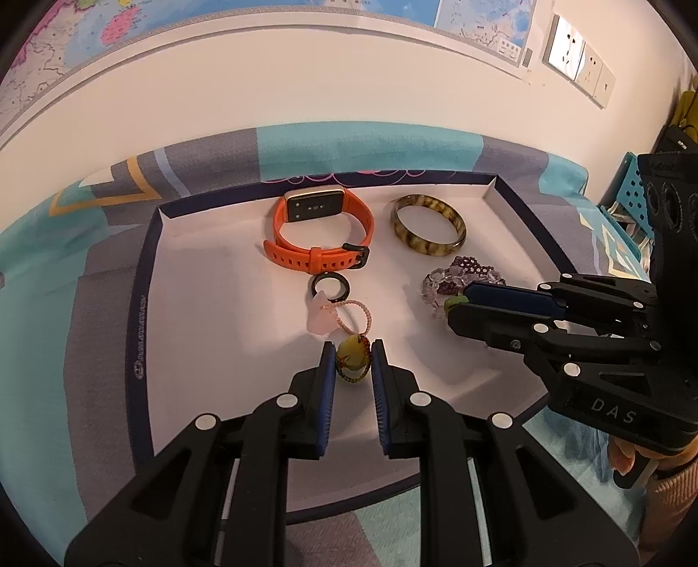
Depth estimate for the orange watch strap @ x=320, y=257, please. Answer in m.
Estimated at 0.150 m.
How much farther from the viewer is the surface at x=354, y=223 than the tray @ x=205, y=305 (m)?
It's 0.051 m deeper.
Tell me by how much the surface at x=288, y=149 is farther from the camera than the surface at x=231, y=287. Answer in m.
The surface at x=288, y=149 sits 0.058 m further back.
